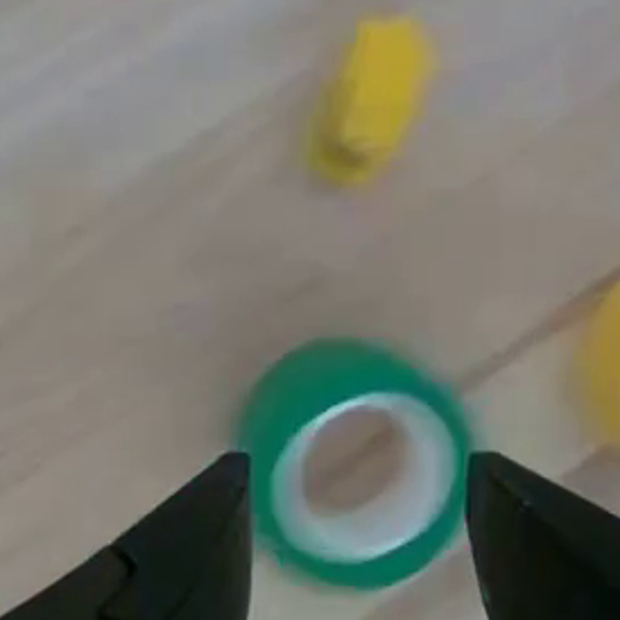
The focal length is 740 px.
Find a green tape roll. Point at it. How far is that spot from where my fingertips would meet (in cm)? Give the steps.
Where the fingertips would meet: at (356, 476), depth ≈ 11.0 cm
Green tape roll: at (365, 546), depth ≈ 18.7 cm
Forward = object depth - fingertip depth = 18.7 - 11.0 = 7.7 cm
Right of the fingertips ≈ 0.9 cm
Down from the fingertips ≈ 3.1 cm
Distance = sqrt(forward^2 + right^2 + down^2) = sqrt(7.7^2 + 0.9^2 + 3.1^2) = 8.3 cm
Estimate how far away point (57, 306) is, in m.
0.182
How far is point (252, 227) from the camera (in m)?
0.188
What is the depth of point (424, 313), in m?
0.203
